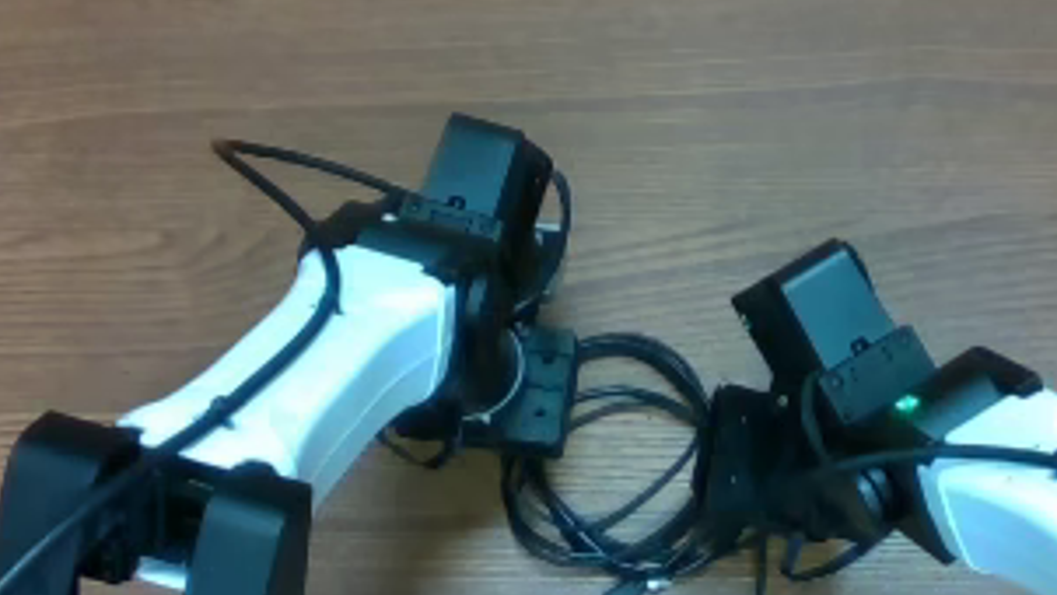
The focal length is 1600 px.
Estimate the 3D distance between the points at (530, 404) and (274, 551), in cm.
37.1
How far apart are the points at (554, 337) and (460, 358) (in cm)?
16.4
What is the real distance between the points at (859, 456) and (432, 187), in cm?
24.2
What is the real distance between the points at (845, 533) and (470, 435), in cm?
20.4
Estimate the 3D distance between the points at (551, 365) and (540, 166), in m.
0.118
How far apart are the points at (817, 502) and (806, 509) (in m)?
0.016
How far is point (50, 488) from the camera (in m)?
0.495
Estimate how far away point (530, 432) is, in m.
0.845
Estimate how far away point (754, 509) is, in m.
0.809
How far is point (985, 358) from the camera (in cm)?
66.3
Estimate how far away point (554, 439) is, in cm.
84.3
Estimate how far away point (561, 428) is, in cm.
84.3
